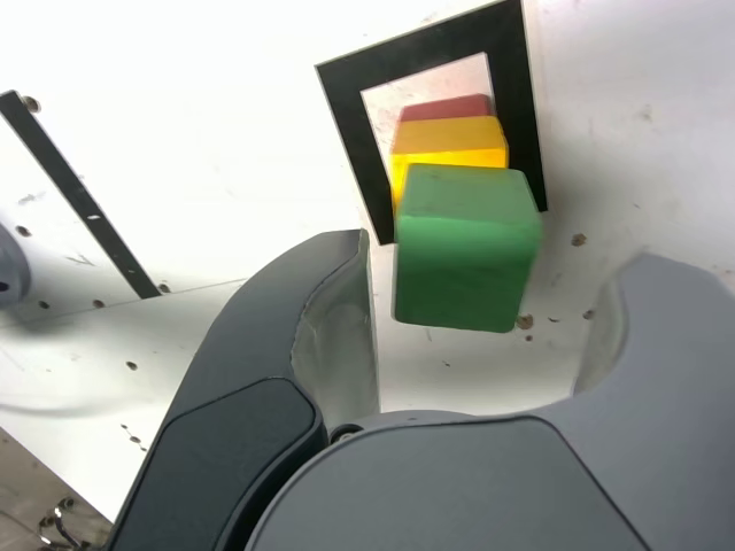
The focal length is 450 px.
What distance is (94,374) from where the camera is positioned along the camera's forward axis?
1.302 ft

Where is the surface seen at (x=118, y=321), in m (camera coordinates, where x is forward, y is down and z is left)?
(0.351, 0.036, 0.193)

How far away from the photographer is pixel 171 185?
271 millimetres

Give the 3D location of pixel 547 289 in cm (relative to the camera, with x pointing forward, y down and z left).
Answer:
(27.4, 0.8, -11.2)

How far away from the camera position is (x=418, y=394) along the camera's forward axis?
1.135ft

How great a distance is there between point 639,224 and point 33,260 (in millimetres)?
400

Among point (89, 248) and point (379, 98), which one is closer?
point (379, 98)

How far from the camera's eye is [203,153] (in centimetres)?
25.6

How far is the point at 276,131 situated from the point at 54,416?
402 millimetres

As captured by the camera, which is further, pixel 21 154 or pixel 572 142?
pixel 21 154

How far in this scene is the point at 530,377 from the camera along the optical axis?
0.318 m

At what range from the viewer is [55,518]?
2.256m

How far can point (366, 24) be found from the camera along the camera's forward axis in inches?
8.10

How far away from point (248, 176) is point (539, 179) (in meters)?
0.161

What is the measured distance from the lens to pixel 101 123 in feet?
0.835

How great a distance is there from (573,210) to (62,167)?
304 millimetres

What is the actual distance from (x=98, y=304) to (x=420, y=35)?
300 mm

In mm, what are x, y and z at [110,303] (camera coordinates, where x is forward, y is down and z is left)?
(340, 21, 193)

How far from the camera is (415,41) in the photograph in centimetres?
20.7

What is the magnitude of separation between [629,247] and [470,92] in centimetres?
12.6

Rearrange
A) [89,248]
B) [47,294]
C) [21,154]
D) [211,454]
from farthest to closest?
[47,294]
[89,248]
[21,154]
[211,454]

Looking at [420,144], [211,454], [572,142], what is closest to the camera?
[211,454]

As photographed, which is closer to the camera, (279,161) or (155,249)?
(279,161)
